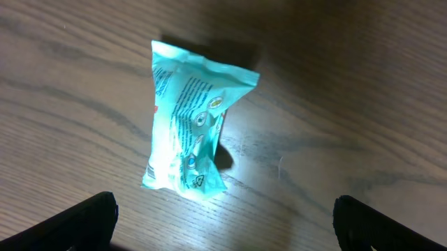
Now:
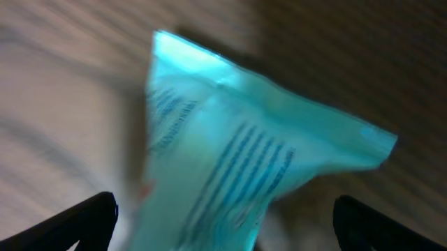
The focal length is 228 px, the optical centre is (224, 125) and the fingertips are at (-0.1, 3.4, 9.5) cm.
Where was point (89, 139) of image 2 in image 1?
[128, 102]
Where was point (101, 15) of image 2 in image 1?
[122, 36]
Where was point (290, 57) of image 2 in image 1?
[222, 43]
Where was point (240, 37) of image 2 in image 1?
[194, 36]
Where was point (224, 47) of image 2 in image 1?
[187, 42]
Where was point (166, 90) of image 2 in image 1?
[159, 68]
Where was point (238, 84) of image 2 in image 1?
[191, 61]
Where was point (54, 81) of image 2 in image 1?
[105, 74]
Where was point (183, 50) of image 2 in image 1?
[165, 48]
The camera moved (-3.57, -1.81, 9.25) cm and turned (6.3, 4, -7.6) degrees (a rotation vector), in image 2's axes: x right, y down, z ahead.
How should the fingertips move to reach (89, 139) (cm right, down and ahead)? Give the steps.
In image 1: (128, 102)
Lens distortion: small
Corrected for the turn = (128, 102) rotated by (-6.3, -4, 7.6) degrees = (112, 113)
Parallax in y = 113 − 139 = -26 px
Pixels from centre = 113 − 125 = -12 px
Depth = (focal length × move down − pixels from centre × move ahead) ÷ parallax = (228 × (-1.81) − (-12) × 9.25) ÷ (-26) = (-412.68 − (-111)) ÷ (-26) = -301.68 ÷ (-26) = 11.6 cm
Right of the camera = (x − centre x) × depth ÷ focal length = (89 − 224) × 11.6 ÷ 228 = -6.9 cm
Down from the camera = (y − centre y) × depth ÷ focal length = (139 − 125) × 11.6 ÷ 228 = 0.7 cm
From the fingertips = (right, down, depth) − fingertips = (-6.9, 0.7, 11.6) − (-0.1, 3.4, 9.5) = (-6.8, -2.7, 2.1) cm
Between the fingers? no
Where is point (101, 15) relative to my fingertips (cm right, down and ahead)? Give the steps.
In image 1: (122, 36)
Lens distortion: small
Corrected for the turn = (122, 36) rotated by (-6.3, -4, 7.6) degrees = (118, 48)
Parallax in y = 48 − 15 = 33 px
Pixels from centre = 48 − 125 = -77 px
Depth = (focal length × move down − pixels from centre × move ahead) ÷ parallax = (228 × (-1.81) − (-77) × 9.25) ÷ 33 = (-412.68 − (-712.25)) ÷ 33 = 299.57 ÷ 33 = 9.1 cm
Right of the camera = (x − centre x) × depth ÷ focal length = (101 − 224) × 9.1 ÷ 228 = -4.9 cm
Down from the camera = (y − centre y) × depth ÷ focal length = (15 − 125) × 9.1 ÷ 228 = -4.4 cm
From the fingertips = (right, down, depth) − fingertips = (-4.9, -4.4, 9.1) − (-0.1, 3.4, 9.5) = (-4.8, -7.8, -0.4) cm
Between the fingers? no
